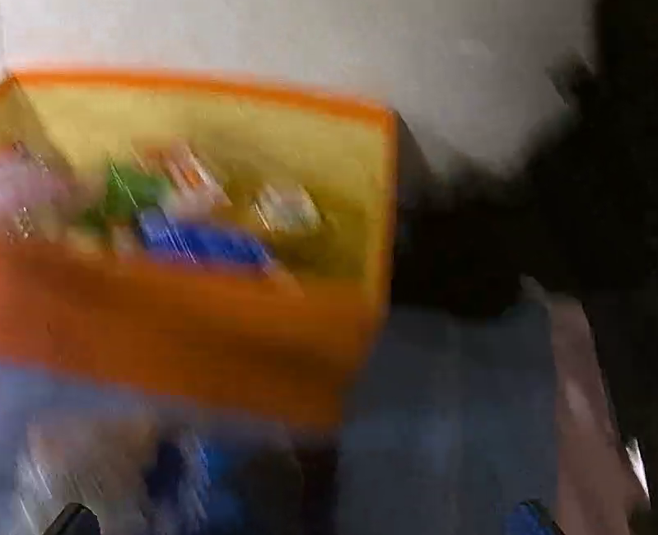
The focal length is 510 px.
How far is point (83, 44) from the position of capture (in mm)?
362

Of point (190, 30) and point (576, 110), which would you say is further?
point (190, 30)

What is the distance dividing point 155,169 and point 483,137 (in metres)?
0.262

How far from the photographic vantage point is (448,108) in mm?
367

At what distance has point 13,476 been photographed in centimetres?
25.1

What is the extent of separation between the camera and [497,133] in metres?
0.370

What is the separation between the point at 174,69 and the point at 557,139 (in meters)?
0.288

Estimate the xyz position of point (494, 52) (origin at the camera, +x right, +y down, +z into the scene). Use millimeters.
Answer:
(118, -159, 330)

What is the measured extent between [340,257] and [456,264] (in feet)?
0.285

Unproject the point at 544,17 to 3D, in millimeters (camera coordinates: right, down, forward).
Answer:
(150, -182, 304)

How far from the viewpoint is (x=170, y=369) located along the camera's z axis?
0.282 m

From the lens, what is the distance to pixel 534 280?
36.3cm

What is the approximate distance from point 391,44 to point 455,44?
4.5 cm

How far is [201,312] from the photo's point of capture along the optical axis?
242 mm

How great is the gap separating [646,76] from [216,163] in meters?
0.339

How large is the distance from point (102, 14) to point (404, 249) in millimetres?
305

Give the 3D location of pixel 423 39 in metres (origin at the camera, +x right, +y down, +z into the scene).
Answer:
(0.068, -0.166, 0.335)

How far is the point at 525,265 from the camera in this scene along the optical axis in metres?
0.359

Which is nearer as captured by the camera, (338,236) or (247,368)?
(247,368)

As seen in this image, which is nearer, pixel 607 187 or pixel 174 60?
pixel 607 187

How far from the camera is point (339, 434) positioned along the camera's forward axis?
0.312 m
